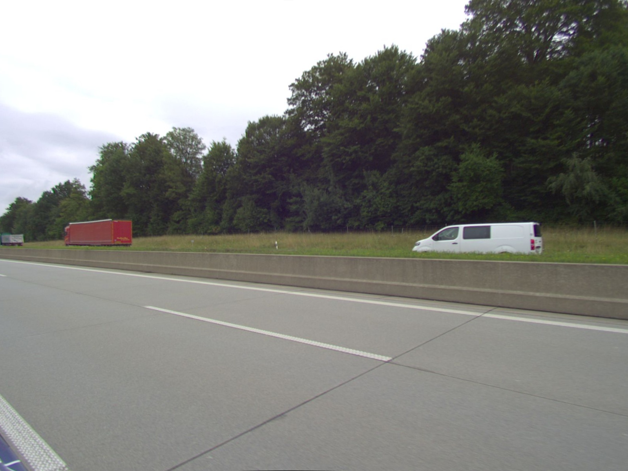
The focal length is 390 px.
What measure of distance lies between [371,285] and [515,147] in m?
34.2

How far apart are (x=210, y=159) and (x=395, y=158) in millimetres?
38723

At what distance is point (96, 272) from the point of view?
62.5 feet

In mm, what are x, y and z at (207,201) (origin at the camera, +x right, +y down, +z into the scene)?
(-20737, -6386, 74397)

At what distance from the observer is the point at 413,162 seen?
4105 centimetres

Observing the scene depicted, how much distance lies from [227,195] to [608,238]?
60599 millimetres

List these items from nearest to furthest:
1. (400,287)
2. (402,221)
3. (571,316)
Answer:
(571,316), (400,287), (402,221)

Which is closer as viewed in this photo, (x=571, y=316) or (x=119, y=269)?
(x=571, y=316)

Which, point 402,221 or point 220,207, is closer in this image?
point 402,221

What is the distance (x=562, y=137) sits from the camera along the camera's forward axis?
34421 millimetres

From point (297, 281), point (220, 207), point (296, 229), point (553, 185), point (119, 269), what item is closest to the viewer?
point (297, 281)

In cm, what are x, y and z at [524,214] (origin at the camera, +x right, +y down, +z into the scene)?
(1915, -186, 3707)

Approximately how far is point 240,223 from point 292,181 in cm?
1183

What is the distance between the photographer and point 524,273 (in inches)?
333

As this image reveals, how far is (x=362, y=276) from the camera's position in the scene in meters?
10.9

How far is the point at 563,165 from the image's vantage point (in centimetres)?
3455

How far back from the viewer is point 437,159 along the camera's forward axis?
131 ft

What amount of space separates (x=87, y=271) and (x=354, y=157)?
3421 cm

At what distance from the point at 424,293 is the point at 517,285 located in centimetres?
202

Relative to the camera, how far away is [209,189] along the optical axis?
7123cm

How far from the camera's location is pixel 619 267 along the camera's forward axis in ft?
24.7

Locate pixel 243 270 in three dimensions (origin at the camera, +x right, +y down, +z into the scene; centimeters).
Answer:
(-254, 122, 1397)

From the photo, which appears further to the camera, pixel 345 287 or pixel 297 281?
pixel 297 281
